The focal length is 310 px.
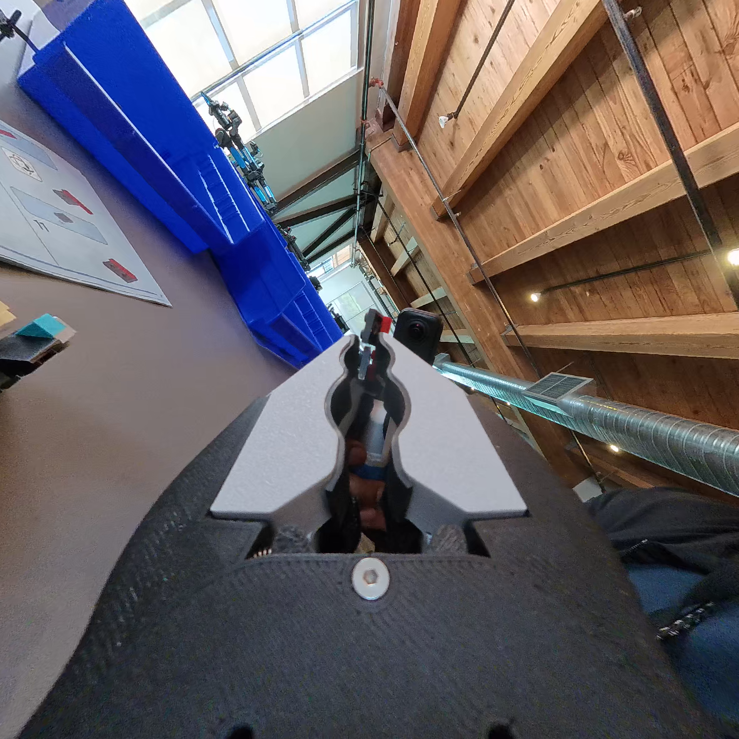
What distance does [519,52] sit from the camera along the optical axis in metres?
2.663

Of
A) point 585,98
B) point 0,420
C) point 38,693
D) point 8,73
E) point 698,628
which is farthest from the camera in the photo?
point 585,98

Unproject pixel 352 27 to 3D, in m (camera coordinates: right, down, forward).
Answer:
(-0.178, -3.647, 3.302)

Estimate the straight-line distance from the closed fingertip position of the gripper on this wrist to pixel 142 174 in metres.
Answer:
0.327

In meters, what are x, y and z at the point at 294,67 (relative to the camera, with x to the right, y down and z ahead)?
(-0.809, -3.258, 3.350)

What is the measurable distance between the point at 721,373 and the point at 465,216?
3547mm

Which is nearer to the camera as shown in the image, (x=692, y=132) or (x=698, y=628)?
(x=698, y=628)

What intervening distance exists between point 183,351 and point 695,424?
3213 mm

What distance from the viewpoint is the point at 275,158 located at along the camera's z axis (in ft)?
14.445

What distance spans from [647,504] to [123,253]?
0.516 meters

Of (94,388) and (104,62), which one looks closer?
(94,388)

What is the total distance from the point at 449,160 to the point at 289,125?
2.190 metres

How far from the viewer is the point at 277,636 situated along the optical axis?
0.145 ft

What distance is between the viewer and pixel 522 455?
0.076 meters

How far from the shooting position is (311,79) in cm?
361.7

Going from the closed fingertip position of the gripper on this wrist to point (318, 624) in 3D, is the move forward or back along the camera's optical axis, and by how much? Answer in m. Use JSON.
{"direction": "back", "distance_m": 0.107}

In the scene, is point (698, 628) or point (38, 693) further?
point (698, 628)

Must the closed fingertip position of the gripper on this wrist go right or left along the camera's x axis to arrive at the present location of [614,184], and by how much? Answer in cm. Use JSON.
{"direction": "right", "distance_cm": 203.4}

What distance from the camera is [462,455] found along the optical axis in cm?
7.6

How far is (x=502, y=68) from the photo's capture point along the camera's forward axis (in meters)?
2.886

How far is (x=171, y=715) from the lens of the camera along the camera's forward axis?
38 mm

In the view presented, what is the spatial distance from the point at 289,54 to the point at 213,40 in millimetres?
833

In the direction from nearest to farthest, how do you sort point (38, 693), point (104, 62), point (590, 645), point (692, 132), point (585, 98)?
point (590, 645) → point (38, 693) → point (104, 62) → point (692, 132) → point (585, 98)

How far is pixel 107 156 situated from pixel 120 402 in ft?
0.949

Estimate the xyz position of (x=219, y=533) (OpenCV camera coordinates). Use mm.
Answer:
(-29, 32, 60)

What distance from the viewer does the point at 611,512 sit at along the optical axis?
312mm

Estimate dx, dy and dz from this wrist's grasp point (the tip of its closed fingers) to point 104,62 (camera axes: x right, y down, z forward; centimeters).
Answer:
(-35.8, -40.0, 26.7)
